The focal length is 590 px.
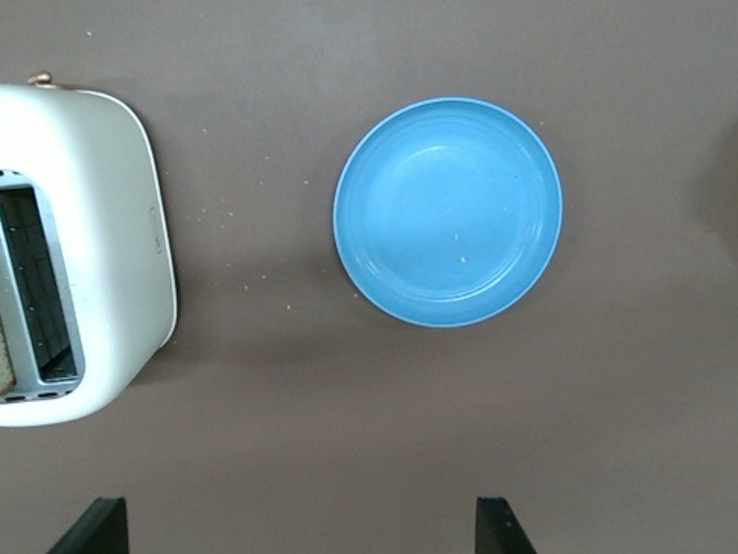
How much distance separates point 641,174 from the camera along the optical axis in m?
0.543

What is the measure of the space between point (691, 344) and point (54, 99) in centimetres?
58.7

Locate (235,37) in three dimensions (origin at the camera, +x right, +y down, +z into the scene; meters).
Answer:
(-0.112, -0.200, 0.488)

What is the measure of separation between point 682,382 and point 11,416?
1.937 ft

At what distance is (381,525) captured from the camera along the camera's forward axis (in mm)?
608

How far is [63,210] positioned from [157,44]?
7.91 inches

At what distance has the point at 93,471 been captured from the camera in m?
0.571

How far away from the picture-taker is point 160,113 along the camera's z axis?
49.7 cm

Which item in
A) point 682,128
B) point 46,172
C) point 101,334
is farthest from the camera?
point 682,128

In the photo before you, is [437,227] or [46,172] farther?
[437,227]

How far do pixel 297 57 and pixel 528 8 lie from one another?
198 mm

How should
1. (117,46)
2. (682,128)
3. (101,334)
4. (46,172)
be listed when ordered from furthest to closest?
(682,128)
(117,46)
(101,334)
(46,172)

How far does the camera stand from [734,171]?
548 mm

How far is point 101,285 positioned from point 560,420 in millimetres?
449

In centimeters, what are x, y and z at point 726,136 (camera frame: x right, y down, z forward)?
(31.9, -12.6, 54.0)

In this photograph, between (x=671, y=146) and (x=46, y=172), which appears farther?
(x=671, y=146)

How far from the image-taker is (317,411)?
57.3 centimetres

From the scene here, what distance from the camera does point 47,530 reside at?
1.915 ft

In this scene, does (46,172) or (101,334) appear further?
(101,334)

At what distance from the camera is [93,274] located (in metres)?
0.367

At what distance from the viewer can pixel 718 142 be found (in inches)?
21.29

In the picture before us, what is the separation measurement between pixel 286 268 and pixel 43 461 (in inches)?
12.40

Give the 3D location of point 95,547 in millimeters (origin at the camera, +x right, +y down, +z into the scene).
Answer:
(-61, 60, 127)
